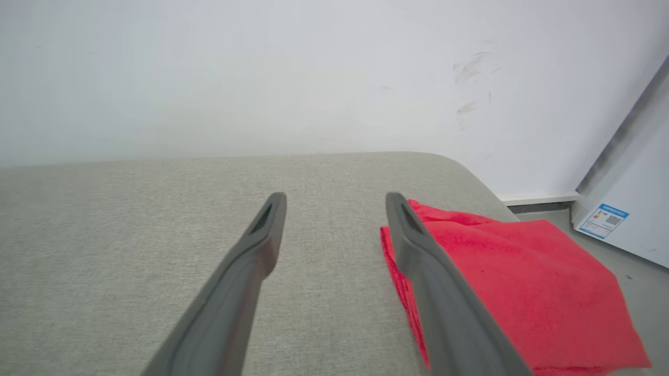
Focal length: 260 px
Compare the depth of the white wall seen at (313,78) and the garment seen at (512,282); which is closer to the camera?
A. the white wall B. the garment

B.

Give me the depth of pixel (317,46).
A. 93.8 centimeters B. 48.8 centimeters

B.

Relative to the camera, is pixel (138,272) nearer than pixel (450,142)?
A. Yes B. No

A.

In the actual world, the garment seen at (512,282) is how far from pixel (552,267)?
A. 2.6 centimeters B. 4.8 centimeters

B.

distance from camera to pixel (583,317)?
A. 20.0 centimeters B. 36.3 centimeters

A.

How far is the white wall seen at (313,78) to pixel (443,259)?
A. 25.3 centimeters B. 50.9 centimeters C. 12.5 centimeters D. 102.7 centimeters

B.

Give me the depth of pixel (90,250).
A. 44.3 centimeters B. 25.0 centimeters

B.

